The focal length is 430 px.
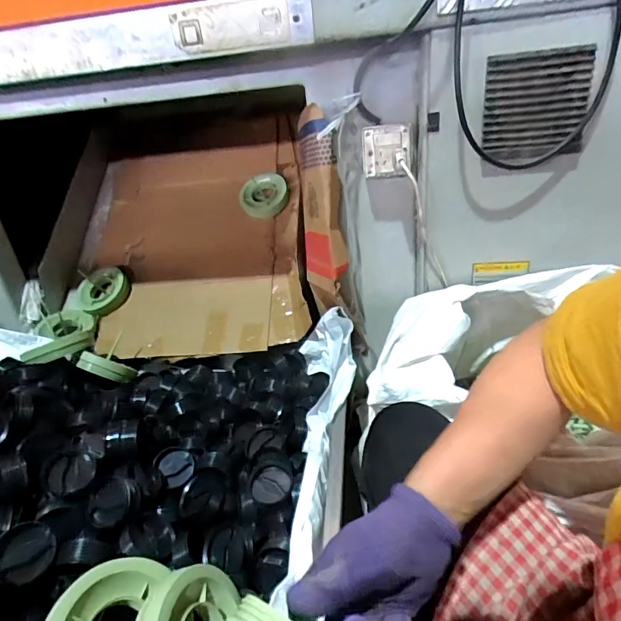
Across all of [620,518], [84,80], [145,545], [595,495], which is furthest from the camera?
[84,80]

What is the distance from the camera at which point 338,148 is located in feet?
2.503

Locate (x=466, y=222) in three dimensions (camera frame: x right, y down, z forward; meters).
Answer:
(0.276, -0.157, 0.762)

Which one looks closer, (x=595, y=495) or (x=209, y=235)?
(x=595, y=495)

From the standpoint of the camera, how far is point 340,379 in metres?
0.799

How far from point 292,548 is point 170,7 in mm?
753

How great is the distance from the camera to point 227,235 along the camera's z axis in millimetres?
1098

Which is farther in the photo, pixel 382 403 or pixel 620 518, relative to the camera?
pixel 382 403

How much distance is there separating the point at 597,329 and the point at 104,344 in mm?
996

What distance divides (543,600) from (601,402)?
0.177 meters

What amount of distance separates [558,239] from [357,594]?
0.689 m

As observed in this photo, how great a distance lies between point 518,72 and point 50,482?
2.914 ft

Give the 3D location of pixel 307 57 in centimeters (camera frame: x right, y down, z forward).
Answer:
(-0.4, -42.7, 72.5)

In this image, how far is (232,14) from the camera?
0.626 metres

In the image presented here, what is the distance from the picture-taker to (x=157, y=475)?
2.200 ft

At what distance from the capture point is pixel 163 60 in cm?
65.5

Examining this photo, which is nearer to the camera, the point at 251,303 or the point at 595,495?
the point at 595,495

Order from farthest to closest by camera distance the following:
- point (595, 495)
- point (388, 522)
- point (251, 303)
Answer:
point (251, 303) → point (595, 495) → point (388, 522)

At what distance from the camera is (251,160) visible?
120.7cm

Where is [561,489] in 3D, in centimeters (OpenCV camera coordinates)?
(28.3, 20.2, 48.3)

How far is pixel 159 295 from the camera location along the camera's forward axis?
1.022 meters

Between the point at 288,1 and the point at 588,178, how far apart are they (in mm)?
546

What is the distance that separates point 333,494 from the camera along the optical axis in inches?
23.83
